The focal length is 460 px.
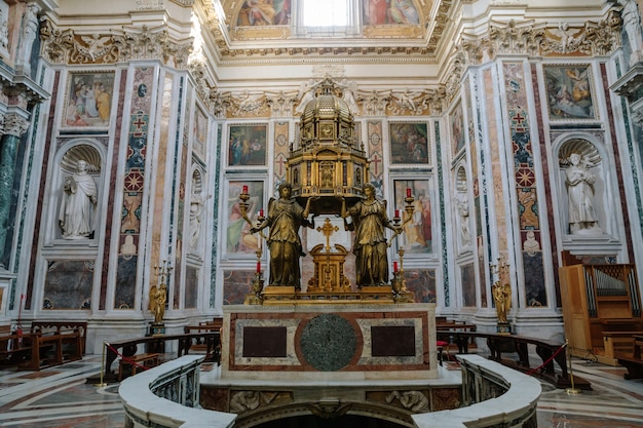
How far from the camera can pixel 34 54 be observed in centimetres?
1284

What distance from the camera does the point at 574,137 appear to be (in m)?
13.2

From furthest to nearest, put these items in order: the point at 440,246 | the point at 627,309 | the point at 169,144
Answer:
1. the point at 440,246
2. the point at 169,144
3. the point at 627,309

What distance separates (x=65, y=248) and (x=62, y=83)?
16.3ft

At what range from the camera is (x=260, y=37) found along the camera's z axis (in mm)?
18156

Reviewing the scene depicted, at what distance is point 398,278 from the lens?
761cm

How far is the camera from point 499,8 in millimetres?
13672

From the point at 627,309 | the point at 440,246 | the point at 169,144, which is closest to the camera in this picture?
the point at 627,309

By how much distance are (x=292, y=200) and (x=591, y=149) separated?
10152mm

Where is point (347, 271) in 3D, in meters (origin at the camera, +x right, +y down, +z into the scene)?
(0.92, 2.02, 16.08)

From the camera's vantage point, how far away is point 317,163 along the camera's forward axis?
804 cm

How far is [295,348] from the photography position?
6617mm

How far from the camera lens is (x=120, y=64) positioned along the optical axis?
44.4ft

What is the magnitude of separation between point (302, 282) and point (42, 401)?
1065 cm

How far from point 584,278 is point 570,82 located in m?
6.28

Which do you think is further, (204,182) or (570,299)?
(204,182)

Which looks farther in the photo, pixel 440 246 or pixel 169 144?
pixel 440 246

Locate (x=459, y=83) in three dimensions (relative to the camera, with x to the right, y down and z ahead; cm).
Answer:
(455, -429, 1508)

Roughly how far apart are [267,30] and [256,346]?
14.9 metres

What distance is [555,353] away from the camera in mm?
6820

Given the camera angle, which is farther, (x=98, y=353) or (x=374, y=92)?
(x=374, y=92)

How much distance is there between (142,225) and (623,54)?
14.4 metres

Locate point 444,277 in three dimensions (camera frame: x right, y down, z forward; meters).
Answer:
(4.28, 2.22, 15.99)
